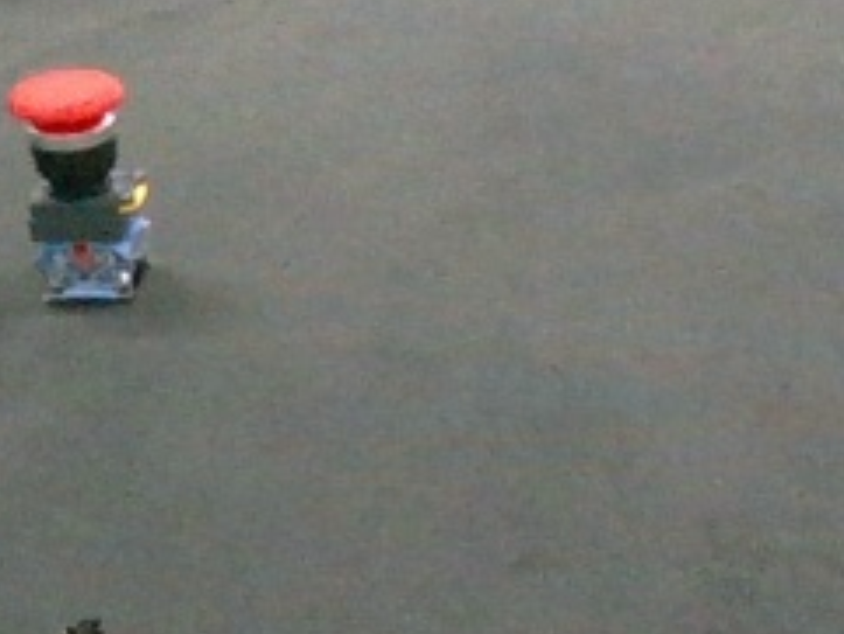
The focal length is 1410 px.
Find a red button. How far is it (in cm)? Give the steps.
Pixel: (61, 103)
Opposite edges: (8, 103), (120, 103)
Size in pixels = 120 - 8 = 112 px
Physical size ~ 3.7 cm
Distance = focal length * physical size / size in pixels = 1410 * 3.7 / 112 = 46.6 cm
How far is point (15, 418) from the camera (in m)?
0.447
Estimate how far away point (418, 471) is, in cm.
42.5
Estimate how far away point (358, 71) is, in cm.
73.3
